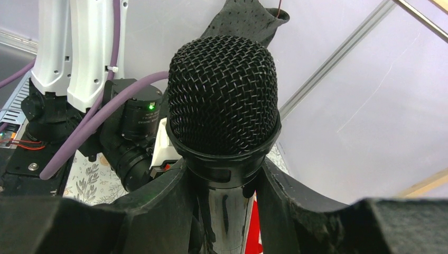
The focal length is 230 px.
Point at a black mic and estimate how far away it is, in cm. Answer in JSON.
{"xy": [223, 124], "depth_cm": 8.0}
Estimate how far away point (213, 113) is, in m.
0.078
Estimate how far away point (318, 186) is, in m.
0.790
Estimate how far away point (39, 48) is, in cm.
32.5
